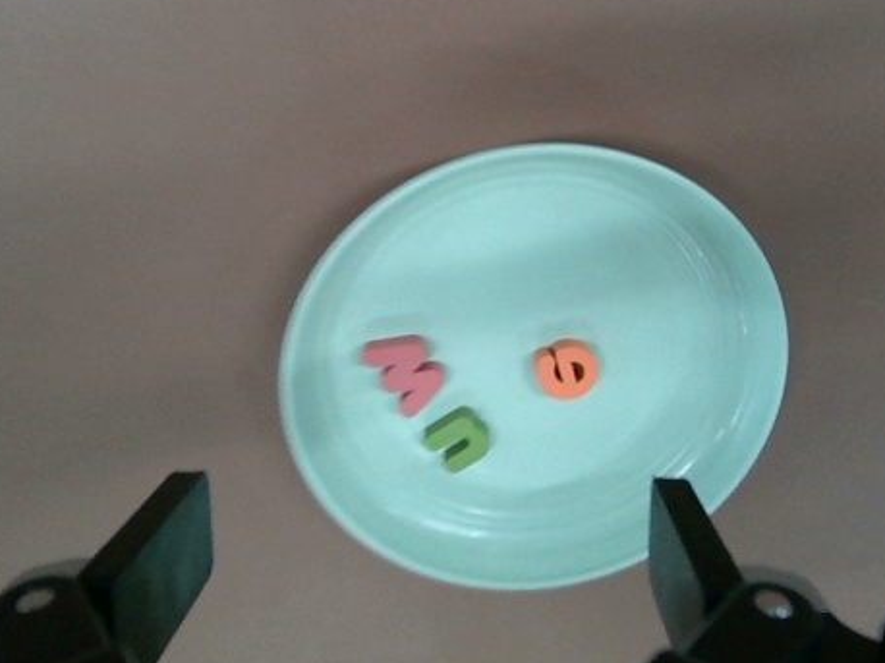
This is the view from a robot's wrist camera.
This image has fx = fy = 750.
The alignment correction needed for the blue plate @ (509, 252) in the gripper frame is 2.1 centimetres right and 3.3 centimetres up.
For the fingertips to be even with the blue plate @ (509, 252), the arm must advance 12.9 centimetres.
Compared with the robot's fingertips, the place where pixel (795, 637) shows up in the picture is lower.
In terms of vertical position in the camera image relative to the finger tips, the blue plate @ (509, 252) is further up.
